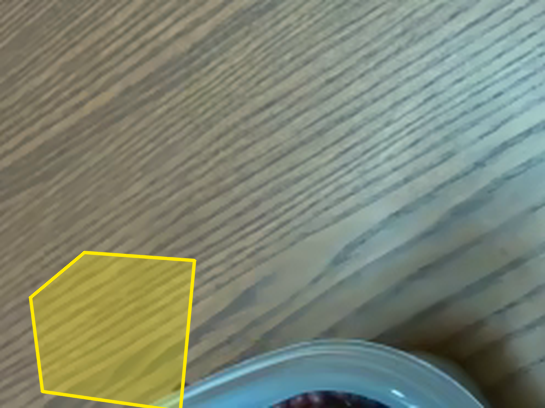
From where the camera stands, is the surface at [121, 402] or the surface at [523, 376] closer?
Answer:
The surface at [523, 376]
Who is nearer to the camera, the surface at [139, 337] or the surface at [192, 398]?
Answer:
The surface at [192, 398]
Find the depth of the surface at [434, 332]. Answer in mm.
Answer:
Around 229 millimetres
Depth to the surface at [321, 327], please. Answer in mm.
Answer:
Around 247 millimetres
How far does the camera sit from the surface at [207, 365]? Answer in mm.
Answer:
Around 269 millimetres
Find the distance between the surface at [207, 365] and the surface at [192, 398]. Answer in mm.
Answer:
Around 82 millimetres
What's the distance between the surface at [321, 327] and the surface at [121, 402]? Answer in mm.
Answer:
Around 94 millimetres
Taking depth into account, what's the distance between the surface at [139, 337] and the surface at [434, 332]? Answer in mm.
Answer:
Around 117 millimetres
